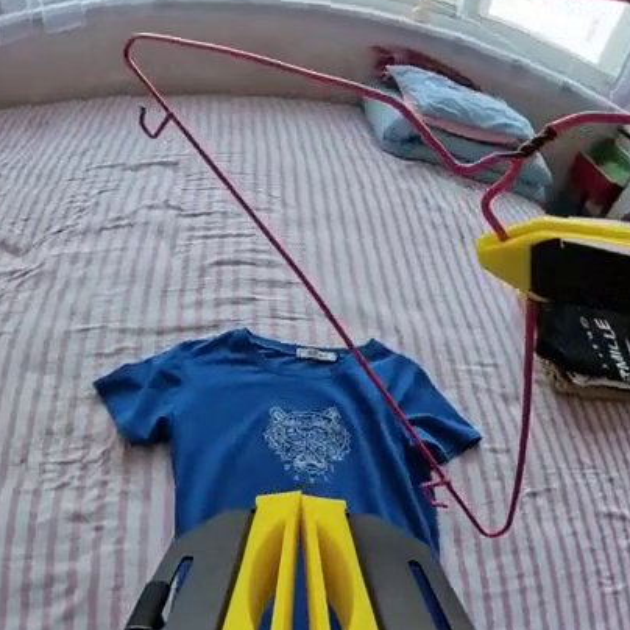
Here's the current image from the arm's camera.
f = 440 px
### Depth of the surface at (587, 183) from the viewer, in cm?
I'd estimate 267.8 cm.

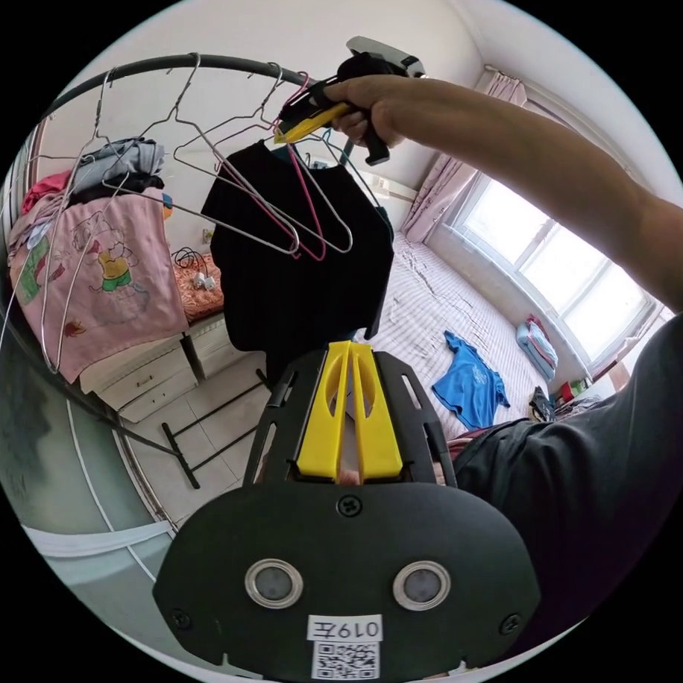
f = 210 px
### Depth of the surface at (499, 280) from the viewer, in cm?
I'd estimate 254.6 cm.

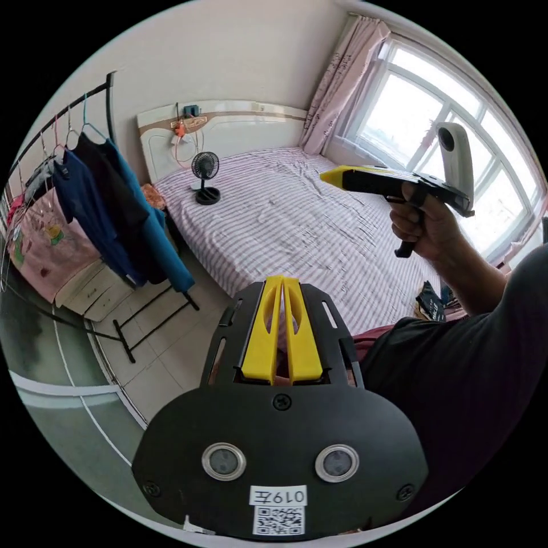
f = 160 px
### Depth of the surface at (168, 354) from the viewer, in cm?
I'd estimate 129.5 cm.

